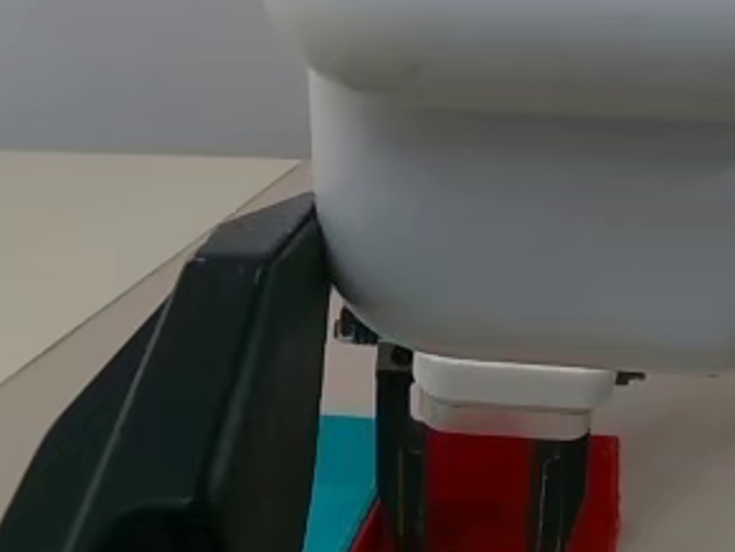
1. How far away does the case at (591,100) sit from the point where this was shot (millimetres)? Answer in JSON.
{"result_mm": 75}
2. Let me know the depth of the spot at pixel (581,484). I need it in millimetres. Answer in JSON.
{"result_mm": 304}
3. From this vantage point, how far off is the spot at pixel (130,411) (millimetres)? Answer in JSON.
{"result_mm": 69}
